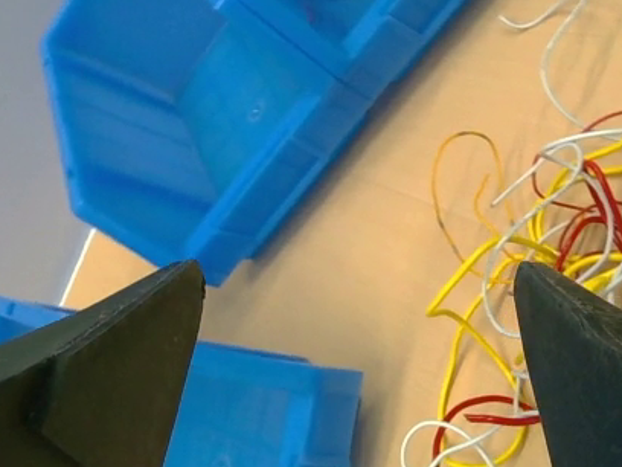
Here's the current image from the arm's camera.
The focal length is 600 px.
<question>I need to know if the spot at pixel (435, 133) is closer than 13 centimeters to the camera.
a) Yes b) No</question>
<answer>b</answer>
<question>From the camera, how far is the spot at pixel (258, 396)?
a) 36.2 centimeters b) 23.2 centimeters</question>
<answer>a</answer>
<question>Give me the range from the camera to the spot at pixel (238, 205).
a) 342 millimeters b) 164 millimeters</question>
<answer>a</answer>
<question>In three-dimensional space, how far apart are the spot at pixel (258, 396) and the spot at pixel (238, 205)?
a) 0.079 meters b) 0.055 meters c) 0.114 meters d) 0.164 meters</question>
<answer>c</answer>
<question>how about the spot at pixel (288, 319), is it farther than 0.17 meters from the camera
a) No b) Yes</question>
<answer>b</answer>
